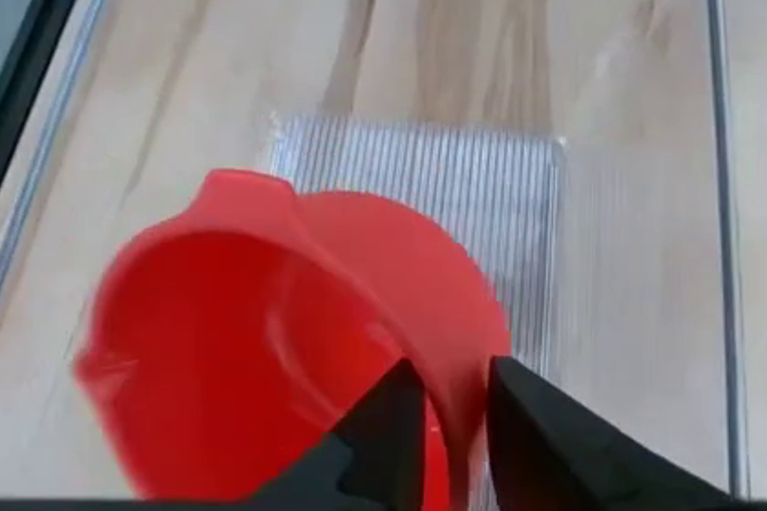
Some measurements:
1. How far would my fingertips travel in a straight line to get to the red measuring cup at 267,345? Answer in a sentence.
Distance is 63 millimeters.
